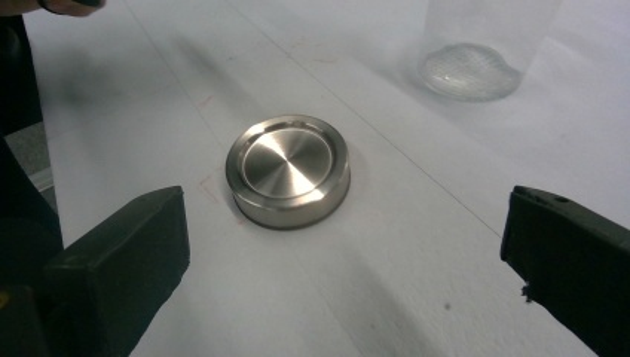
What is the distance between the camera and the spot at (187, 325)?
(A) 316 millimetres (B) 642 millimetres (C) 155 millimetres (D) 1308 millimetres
(C)
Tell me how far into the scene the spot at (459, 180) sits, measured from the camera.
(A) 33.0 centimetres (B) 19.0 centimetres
(B)
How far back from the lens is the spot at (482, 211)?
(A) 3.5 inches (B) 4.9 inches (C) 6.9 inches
(C)
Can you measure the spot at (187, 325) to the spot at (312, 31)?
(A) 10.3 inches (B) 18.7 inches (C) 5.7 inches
(A)
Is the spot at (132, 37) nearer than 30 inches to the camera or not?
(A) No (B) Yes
(B)
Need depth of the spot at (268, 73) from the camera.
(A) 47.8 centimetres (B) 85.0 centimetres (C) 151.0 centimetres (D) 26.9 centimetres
(D)
